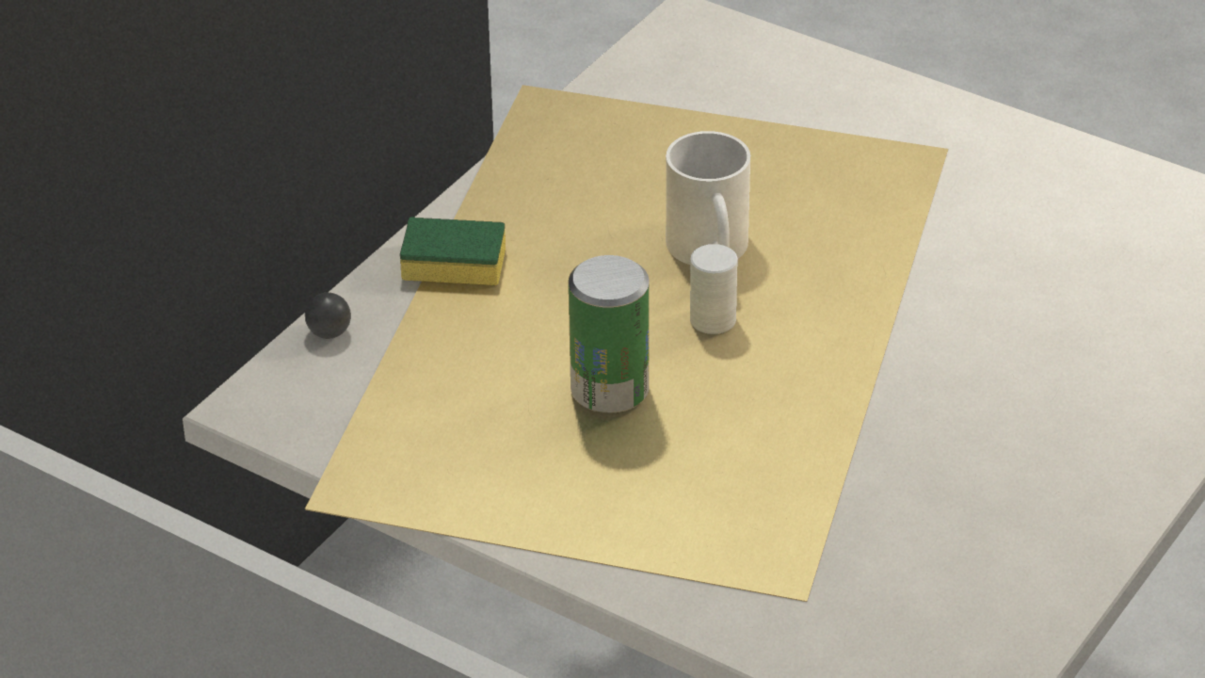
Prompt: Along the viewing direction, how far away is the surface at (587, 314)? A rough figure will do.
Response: About 2.4m.

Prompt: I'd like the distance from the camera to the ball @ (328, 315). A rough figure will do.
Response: It's about 2.5m away.

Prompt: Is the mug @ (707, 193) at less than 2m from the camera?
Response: No

